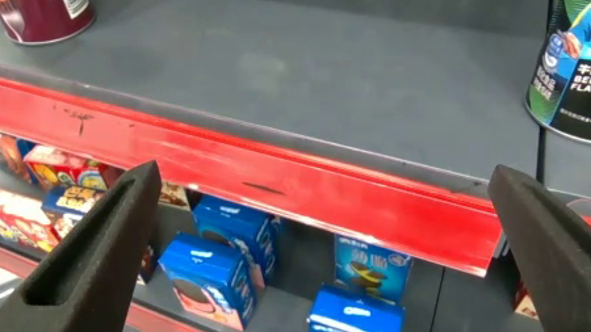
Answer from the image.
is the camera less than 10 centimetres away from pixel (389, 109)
No.

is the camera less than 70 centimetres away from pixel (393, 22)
Yes.

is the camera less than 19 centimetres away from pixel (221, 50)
No.

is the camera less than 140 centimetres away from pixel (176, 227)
Yes.

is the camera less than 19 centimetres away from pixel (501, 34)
No.

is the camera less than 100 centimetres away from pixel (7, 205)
Yes.

